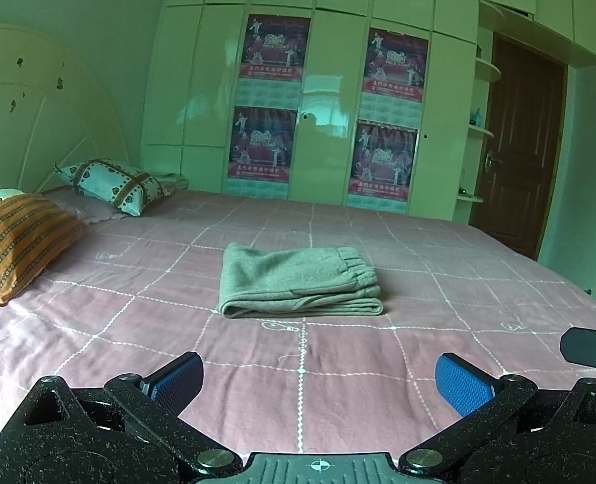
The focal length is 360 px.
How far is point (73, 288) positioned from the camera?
0.574 meters

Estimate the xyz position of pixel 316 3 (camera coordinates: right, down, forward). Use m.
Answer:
(0.086, -1.511, 1.870)

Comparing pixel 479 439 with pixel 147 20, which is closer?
pixel 479 439

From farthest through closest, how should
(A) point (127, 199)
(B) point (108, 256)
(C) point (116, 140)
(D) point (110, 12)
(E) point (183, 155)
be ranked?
(E) point (183, 155)
(C) point (116, 140)
(D) point (110, 12)
(A) point (127, 199)
(B) point (108, 256)

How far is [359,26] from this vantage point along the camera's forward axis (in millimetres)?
1906

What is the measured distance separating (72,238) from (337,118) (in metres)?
1.705

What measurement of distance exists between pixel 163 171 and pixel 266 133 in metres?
0.714

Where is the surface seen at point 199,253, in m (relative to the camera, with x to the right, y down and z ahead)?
(-0.239, 0.025, 0.834)

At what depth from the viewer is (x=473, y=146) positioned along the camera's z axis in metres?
2.367

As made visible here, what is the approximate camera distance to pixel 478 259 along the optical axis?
3.350 feet

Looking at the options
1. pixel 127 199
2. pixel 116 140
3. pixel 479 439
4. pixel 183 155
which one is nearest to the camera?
pixel 479 439

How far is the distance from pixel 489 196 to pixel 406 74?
1.244 meters

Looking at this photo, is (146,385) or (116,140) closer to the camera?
(146,385)

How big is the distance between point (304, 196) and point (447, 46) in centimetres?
138.7

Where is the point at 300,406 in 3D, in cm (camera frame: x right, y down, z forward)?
(0.1, 18.3, 36.8)

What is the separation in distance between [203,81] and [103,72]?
2.295 feet

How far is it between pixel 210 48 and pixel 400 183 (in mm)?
1500

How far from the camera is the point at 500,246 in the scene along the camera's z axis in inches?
48.01

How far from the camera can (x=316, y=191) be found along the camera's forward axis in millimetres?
2199

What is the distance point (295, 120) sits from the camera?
208.9 cm

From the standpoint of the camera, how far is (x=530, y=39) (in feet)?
6.800

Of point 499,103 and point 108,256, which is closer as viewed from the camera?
point 108,256

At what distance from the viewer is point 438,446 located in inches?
2.40
